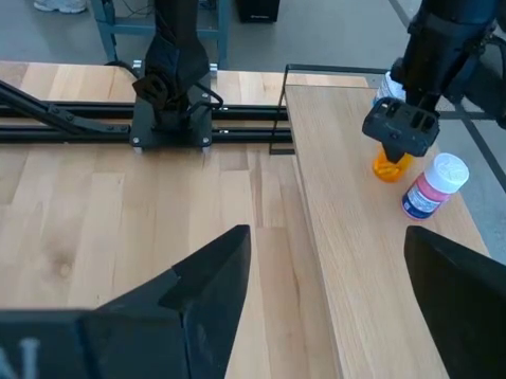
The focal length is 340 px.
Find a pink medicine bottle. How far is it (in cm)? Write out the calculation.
Position in the image: (438, 182)
Edge pixels: (407, 213), (460, 160)
Apparent size = sqrt((460 - 407)^2 + (213 - 160)^2) = 75 px
Physical size ≈ 7.9 cm
Depth = focal length * physical size / apparent size = 340 * 7.9 / 75 = 35.8 cm
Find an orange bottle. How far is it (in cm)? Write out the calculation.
Position in the image: (390, 172)
Edge pixels: (376, 158), (405, 171)
Apparent size = sqrt((405 - 376)^2 + (171 - 158)^2) = 32 px
Physical size ≈ 3.7 cm
Depth = focal length * physical size / apparent size = 340 * 3.7 / 32 = 39.3 cm
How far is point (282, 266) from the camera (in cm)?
48.1
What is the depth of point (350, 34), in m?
2.19
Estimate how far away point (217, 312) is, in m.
0.08
